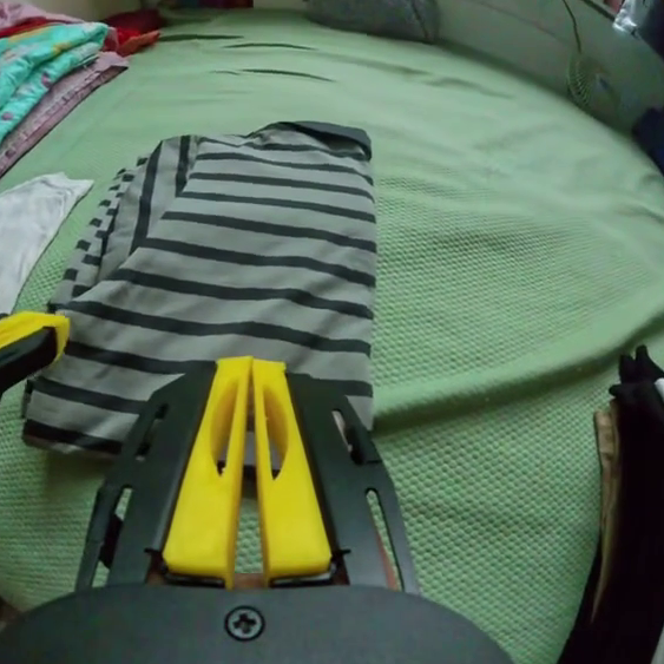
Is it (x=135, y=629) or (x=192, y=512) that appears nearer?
(x=135, y=629)

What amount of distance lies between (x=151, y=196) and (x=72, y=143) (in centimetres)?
34.9

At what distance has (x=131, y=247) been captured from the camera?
0.813 feet

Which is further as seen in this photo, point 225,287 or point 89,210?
point 89,210

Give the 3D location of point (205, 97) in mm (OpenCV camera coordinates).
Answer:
(-198, -430, 487)

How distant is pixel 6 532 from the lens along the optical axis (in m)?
0.158

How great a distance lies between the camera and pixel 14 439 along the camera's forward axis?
0.634 ft

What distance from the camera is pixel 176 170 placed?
325 mm

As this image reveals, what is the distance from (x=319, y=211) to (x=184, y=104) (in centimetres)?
40.0

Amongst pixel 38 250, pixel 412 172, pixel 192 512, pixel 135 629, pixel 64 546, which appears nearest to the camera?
pixel 135 629

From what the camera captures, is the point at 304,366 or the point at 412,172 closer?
the point at 304,366

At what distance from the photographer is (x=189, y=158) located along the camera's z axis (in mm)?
337

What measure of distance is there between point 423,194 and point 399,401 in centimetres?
26.9

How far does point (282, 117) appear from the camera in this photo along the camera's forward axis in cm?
45.4

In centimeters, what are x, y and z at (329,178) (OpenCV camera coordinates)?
(0.3, -16.5, 34.2)

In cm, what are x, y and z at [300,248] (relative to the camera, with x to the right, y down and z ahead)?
(-2.7, -7.5, 29.3)

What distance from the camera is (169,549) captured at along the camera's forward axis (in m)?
0.051

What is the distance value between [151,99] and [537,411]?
0.757 metres

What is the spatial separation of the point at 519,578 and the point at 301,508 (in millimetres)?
278

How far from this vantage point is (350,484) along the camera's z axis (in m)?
0.074

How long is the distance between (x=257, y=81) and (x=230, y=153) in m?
0.334

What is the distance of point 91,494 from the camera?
193mm

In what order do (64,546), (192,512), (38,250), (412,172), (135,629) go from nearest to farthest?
1. (135,629)
2. (192,512)
3. (64,546)
4. (38,250)
5. (412,172)
